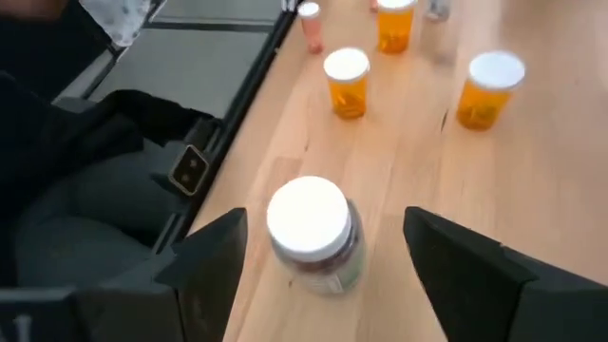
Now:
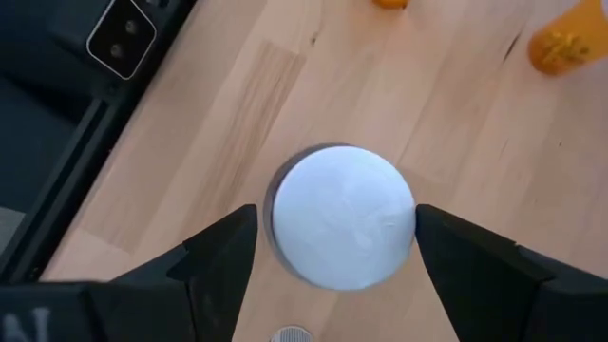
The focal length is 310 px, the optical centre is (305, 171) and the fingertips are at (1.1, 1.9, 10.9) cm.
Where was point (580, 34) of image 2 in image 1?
[478, 100]
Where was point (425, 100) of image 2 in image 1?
[391, 168]
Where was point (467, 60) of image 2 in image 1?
[414, 136]
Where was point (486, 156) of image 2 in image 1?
[451, 196]
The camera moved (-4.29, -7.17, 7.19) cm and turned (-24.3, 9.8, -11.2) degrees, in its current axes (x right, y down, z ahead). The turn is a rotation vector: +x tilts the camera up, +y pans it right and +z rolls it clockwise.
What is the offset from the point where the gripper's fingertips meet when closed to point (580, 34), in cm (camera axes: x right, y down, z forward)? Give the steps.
In image 1: (478, 100)
Lens distortion: small
Without the rotation = (478, 100) rotated by (24.3, -9.8, 11.2) degrees = (462, -11)
Parallax in x = 462 - 580 = -118 px
Pixels from centre = 462 - 305 = 157 px
Depth = (focal length * move right - pixels from centre * move ahead) / parallax = (310 * (-4.29) - 157 * 7.19) / (-118) = (-1329.9 - 1128.83) / (-118) = -2458.73 / (-118) = 20.8 cm
Right of the camera ≈ 18.7 cm
Down from the camera ≈ -9.3 cm
Offset = (right, down, depth) - fingertips = (18.7, -9.3, 20.8) - (1.1, 1.9, 10.9) = (17.6, -11.2, 9.9) cm
Between the fingers? no
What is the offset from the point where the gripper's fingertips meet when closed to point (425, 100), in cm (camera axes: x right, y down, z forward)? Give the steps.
In image 1: (391, 168)
Lens distortion: small
Without the rotation = (391, 168) rotated by (24.3, -9.8, 11.2) degrees = (353, 44)
Parallax in x = 353 - 425 = -72 px
Pixels from centre = 353 - 305 = 48 px
Depth = (focal length * move right - pixels from centre * move ahead) / parallax = (310 * (-4.29) - 48 * 7.19) / (-72) = (-1329.9 - 345.12) / (-72) = -1675.02 / (-72) = 23.3 cm
Right of the camera = (x - centre x) * depth / focal length = (425 - 305) * 23.3 / 310 = 9.0 cm
Down from the camera = (y - centre y) * depth / focal length = (100 - 171) * 23.3 / 310 = -5.3 cm
Offset = (right, down, depth) - fingertips = (9.0, -5.3, 23.3) - (1.1, 1.9, 10.9) = (7.9, -7.2, 12.4) cm
Between the fingers? no
